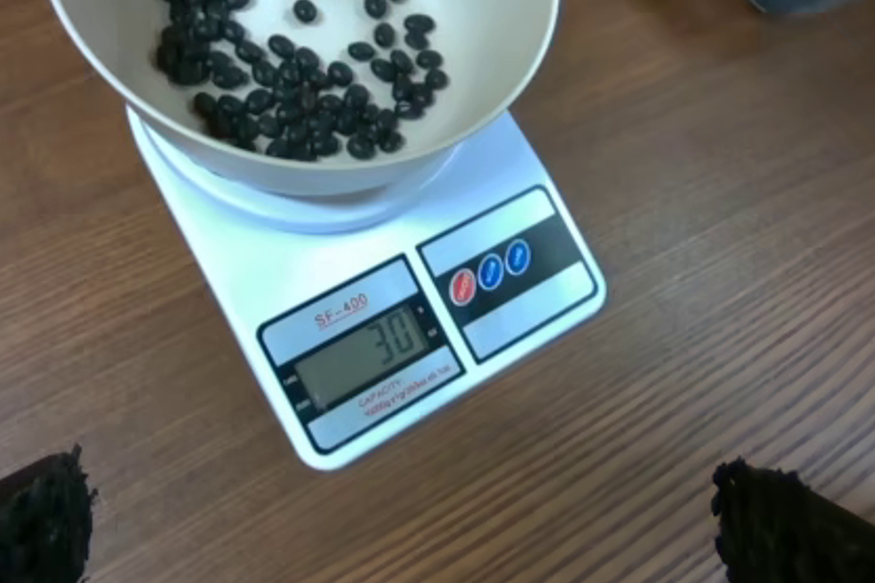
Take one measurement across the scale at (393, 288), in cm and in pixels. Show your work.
Actual span ≈ 15.0 cm
Edges: (217, 299), (523, 137)
Span in the image = sqrt((523 - 217)^2 + (299 - 137)^2) = 346 px
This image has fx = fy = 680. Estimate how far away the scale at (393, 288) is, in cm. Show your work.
Depth = focal length * actual span / span in the image = 680 * 15.0 / 346 = 29.5 cm
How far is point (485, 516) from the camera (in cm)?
28.0
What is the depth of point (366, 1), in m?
0.288
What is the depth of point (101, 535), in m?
0.248
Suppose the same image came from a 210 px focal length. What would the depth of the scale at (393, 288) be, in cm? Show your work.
Depth = focal length * actual span / span in the image = 210 * 15.0 / 346 = 9.1 cm
